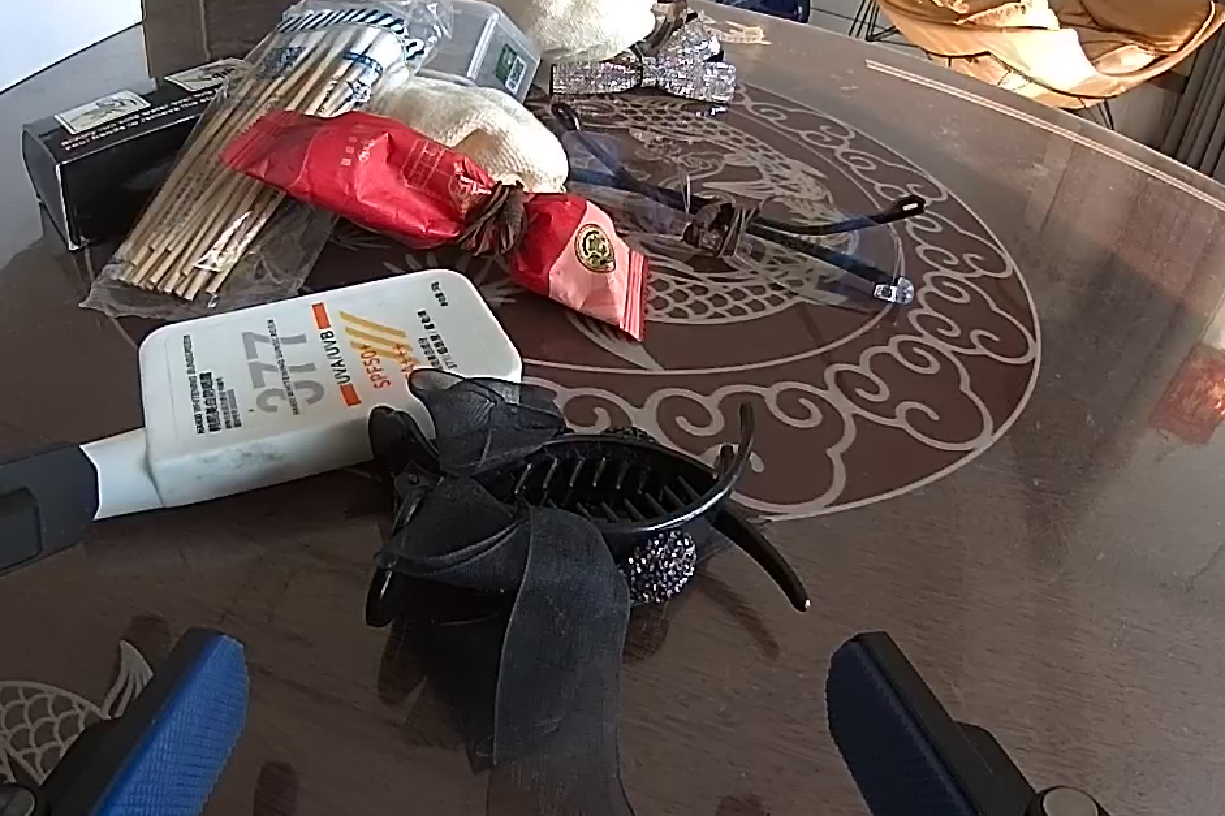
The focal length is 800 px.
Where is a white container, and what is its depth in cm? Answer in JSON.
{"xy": [253, 397], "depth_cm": 16.1}
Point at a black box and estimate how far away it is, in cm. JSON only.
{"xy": [100, 156], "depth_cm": 21.9}
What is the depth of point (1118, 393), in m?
0.23
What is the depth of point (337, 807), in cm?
12.0
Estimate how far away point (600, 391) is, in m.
0.20
